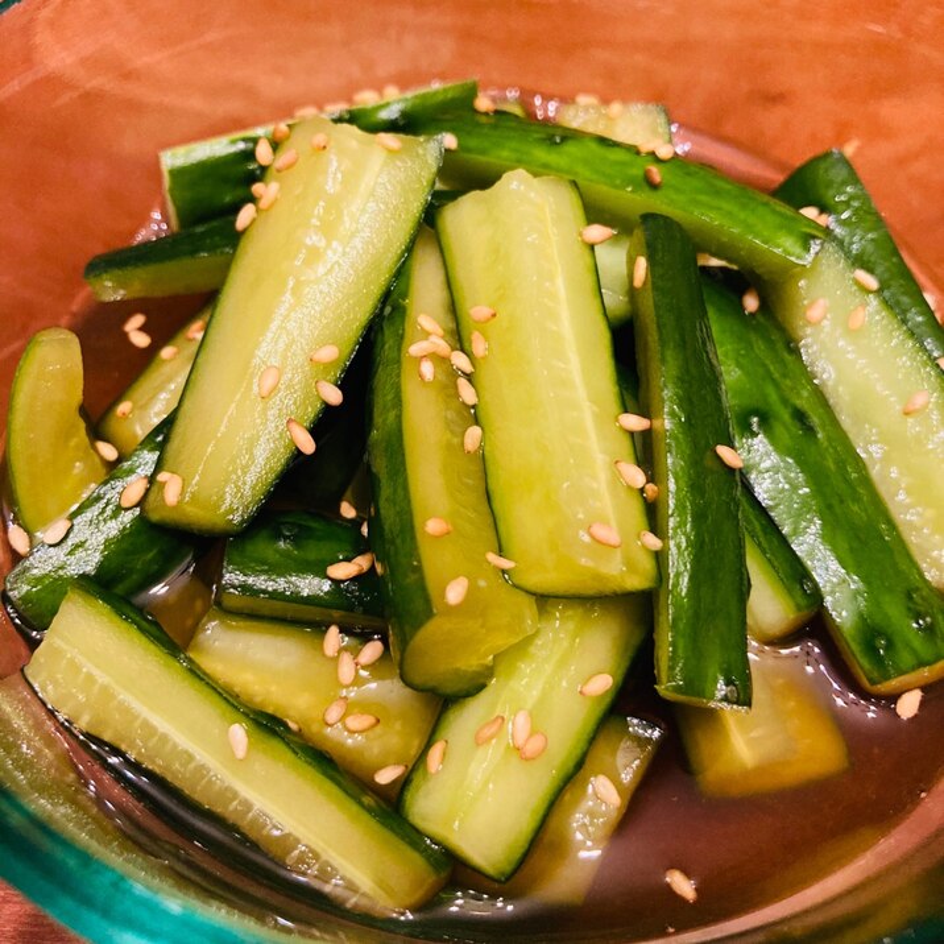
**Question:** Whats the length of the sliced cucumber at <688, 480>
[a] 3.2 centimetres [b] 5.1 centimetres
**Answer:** [b] 5.1 centimetres

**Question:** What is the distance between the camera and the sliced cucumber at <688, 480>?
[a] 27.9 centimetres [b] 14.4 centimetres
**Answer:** [b] 14.4 centimetres

